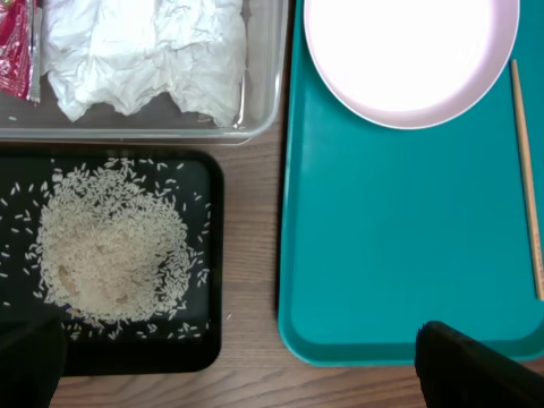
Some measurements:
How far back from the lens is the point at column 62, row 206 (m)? 0.301 meters.
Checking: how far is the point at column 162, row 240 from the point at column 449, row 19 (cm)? 32.2 centimeters.
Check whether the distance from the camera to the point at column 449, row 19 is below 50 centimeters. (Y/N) Y.
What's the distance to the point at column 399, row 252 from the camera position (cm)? 36.6 centimeters.
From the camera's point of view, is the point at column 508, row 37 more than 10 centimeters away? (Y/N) Y.
